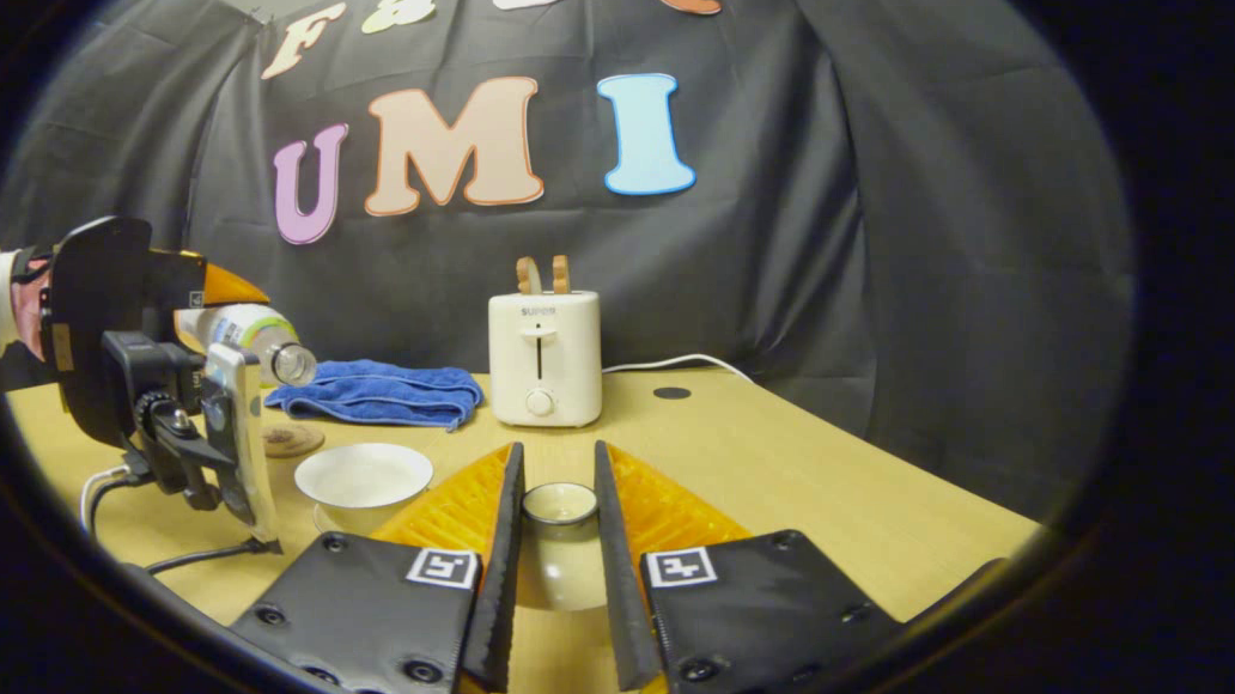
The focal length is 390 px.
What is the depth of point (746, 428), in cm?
37.8
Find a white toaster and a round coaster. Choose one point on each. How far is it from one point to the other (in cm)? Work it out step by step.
White toaster: at (545, 327), depth ~ 41.5 cm
Round coaster: at (294, 440), depth ~ 31.0 cm
Gap across the image ~ 30.0 cm
Depth gap = 41.5 - 31.0 = 10.5 cm
Total distance = sqrt(gap across the image**2 + depth gap**2) = sqrt(30.0**2 + 10.5**2) = 31.8 cm
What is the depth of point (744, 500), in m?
0.231
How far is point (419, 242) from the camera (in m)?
0.732
